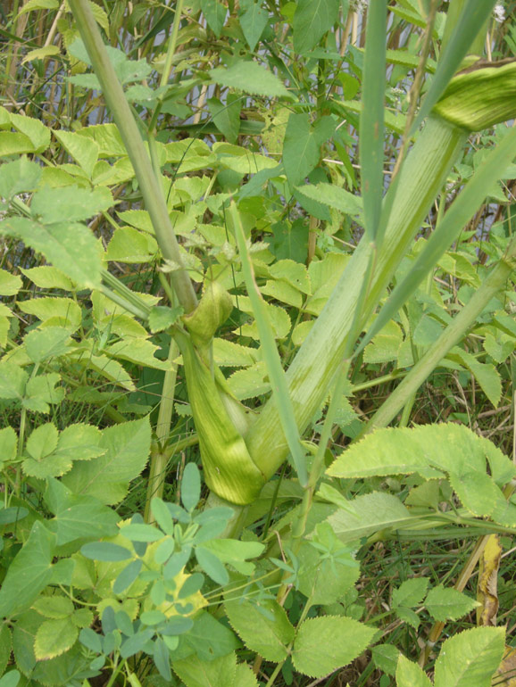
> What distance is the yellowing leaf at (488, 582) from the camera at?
66.8 cm.
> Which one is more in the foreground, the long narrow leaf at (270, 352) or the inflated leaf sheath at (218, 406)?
The long narrow leaf.
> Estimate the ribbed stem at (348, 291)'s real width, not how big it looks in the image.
2.6 cm.
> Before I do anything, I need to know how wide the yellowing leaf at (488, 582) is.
1.3 cm.
